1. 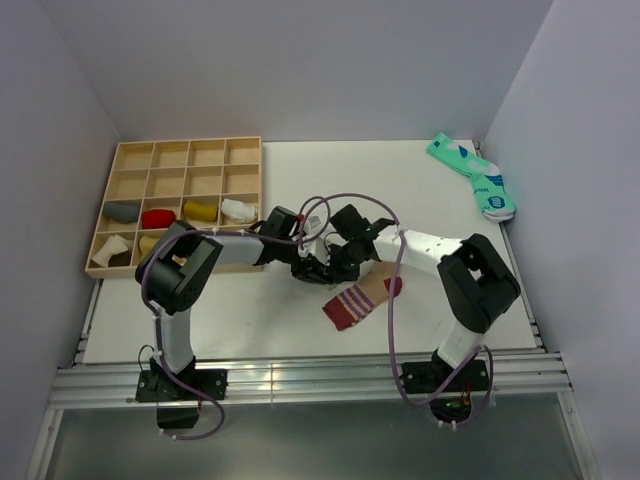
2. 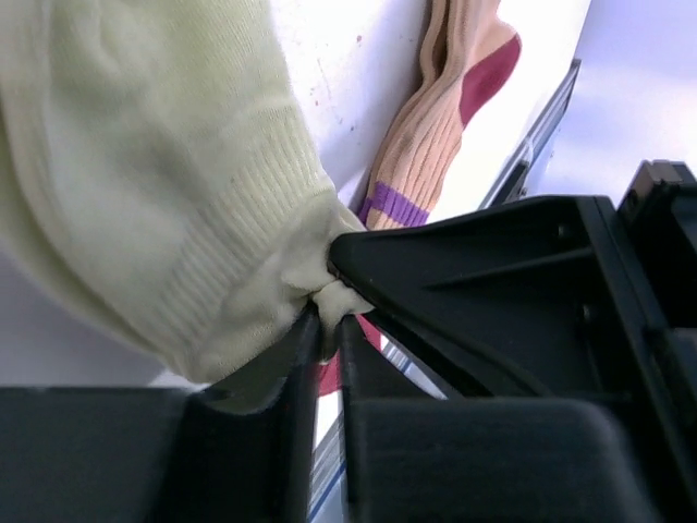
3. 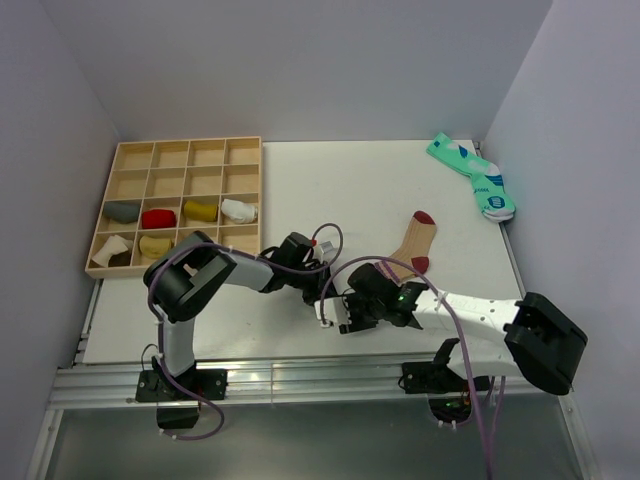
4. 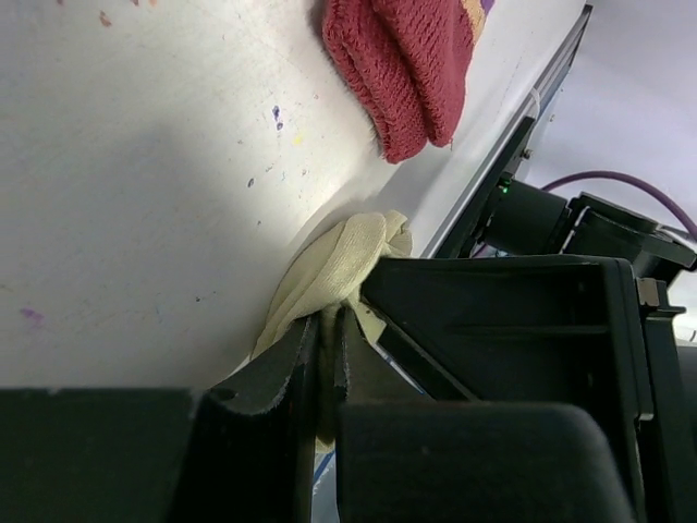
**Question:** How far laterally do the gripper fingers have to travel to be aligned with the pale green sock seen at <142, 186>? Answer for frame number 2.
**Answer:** 3.9 cm left or so.

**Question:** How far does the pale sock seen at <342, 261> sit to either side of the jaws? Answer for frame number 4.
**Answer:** I'd say 0.4 cm right.

